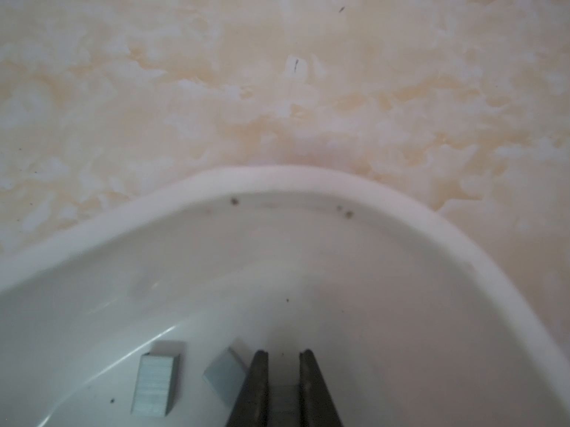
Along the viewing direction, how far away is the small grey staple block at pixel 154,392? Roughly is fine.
9 cm
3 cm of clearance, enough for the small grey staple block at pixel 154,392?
Yes
